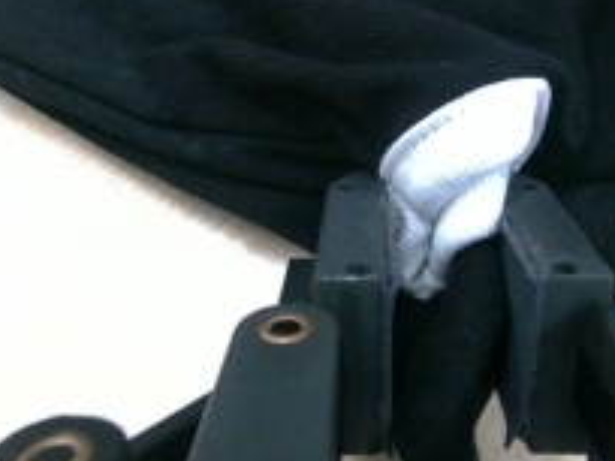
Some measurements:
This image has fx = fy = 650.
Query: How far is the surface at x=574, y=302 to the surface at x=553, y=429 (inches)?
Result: 0.7 in
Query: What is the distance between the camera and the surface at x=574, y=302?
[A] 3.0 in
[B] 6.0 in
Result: [A]
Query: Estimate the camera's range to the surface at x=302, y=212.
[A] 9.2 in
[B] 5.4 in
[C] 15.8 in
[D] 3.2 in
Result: [B]
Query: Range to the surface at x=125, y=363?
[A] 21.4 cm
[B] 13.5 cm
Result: [B]
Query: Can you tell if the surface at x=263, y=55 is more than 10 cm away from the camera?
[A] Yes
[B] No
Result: [A]
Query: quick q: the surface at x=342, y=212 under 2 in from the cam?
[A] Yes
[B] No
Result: [B]
